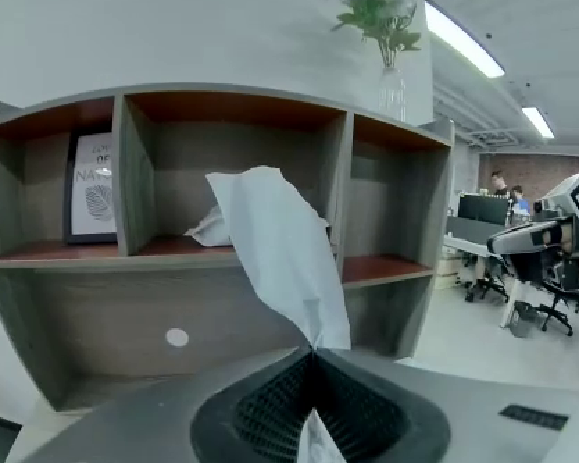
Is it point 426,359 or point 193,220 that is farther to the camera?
point 426,359

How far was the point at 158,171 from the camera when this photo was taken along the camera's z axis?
1.130 feet

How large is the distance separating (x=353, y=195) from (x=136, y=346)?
605 mm

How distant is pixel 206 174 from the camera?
369mm

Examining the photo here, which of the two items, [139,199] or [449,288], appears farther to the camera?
[449,288]

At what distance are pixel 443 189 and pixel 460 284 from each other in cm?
308.1

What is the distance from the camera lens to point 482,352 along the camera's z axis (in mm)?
1175

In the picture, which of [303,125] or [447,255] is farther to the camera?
[447,255]

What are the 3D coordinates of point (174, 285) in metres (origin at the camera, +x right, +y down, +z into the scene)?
(-0.235, 0.106, 0.394)

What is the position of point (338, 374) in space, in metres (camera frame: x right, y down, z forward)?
(0.021, 0.065, 0.081)

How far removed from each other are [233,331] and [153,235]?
271mm

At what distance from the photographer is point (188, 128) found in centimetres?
34.2

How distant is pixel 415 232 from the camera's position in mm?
453

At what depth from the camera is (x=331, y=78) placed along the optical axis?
39.0cm

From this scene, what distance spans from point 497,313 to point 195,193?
3018mm

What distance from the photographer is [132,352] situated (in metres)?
0.39

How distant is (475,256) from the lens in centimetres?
213.6
